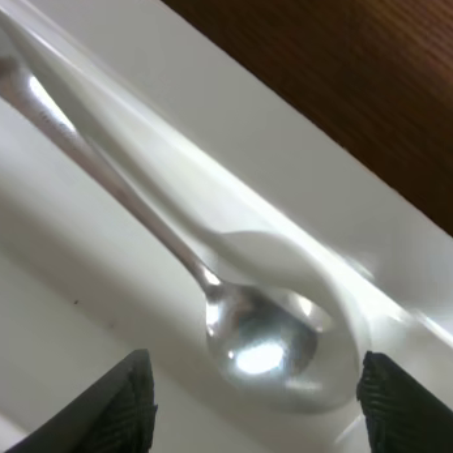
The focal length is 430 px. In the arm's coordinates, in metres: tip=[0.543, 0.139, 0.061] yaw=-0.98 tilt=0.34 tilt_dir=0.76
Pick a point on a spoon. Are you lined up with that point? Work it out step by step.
Spoon: at (276, 349)
Where the gripper would land: (265, 298)
Offset right in the image ≈ 0.004 m
Offset up in the image ≈ -0.019 m
Image right, in the arm's axes = (cos(yaw), sin(yaw)) = (cos(-0.98), sin(-0.98)) = (0.557, -0.830)
Image up, in the arm's axes = (-sin(yaw), cos(yaw)) = (0.830, 0.557)
Move = offset right × image right + offset up × image up = 0.004 × (0.557, -0.830) + (-0.019) × (0.830, 0.557) = (-0.014, -0.014) m
New position = tip + move = (0.543, 0.139) + (-0.014, -0.014) = (0.529, 0.125) m
Distance to move = √((-0.014)² + (-0.014)²) = 0.01980 m
Lined up (within 0.02 m)? 0.01980 < 0.02, so yes
